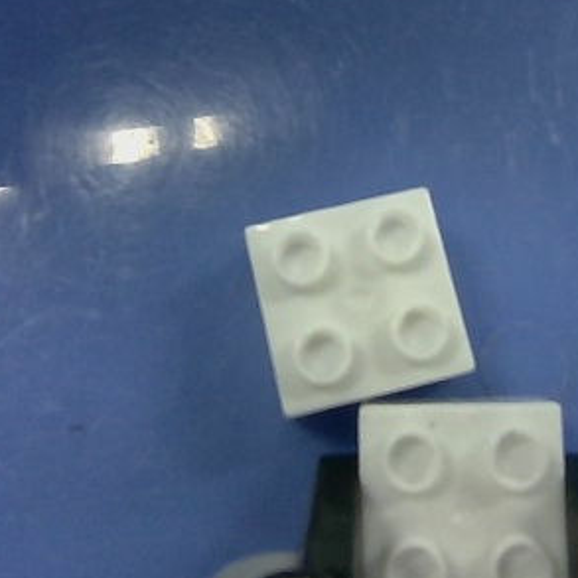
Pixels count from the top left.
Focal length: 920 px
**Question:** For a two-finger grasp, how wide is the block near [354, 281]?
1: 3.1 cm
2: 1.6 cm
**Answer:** 1

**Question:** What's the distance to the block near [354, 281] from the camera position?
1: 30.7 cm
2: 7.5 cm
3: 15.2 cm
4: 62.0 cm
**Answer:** 3

